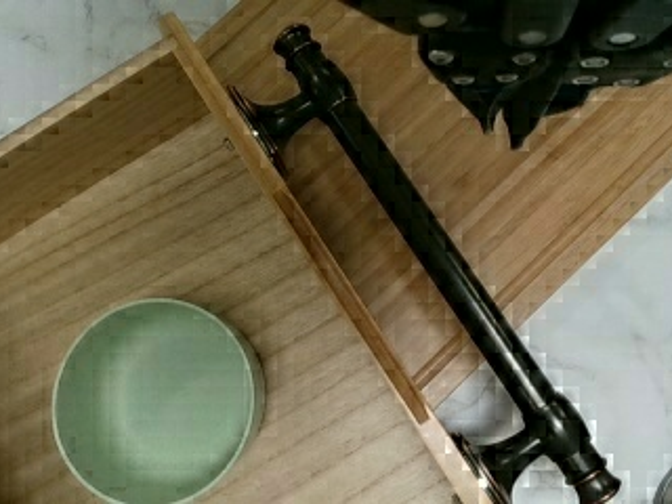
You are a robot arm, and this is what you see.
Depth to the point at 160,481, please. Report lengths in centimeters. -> I'd say 39.3 cm.
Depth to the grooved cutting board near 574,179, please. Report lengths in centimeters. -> I'd say 42.8 cm.
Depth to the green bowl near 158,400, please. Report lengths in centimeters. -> I'd say 40.9 cm.
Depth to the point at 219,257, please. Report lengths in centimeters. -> I'd say 42.1 cm.
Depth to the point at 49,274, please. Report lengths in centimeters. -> I'd say 43.0 cm.
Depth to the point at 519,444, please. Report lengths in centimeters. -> I'd say 33.3 cm.
